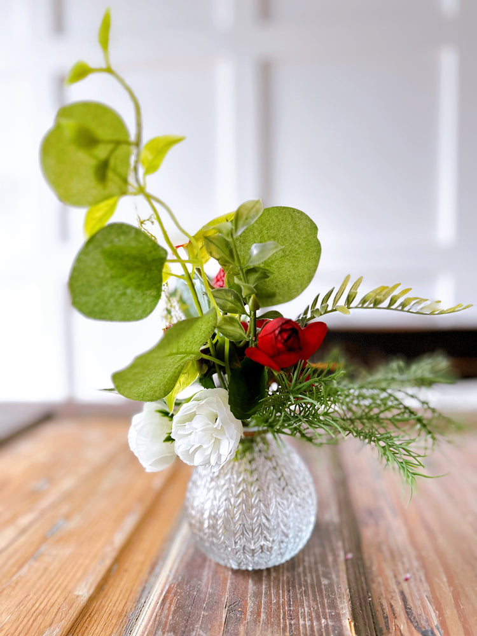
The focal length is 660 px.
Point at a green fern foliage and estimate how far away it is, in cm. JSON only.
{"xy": [362, 409], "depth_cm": 51.3}
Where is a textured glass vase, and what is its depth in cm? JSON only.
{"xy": [253, 505], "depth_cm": 48.0}
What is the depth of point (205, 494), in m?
0.494
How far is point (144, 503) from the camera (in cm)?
63.8
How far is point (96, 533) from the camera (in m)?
0.575
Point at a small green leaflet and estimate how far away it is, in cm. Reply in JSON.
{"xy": [105, 32], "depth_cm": 38.3}
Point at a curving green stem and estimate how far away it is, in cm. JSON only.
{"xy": [170, 213], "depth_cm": 38.7}
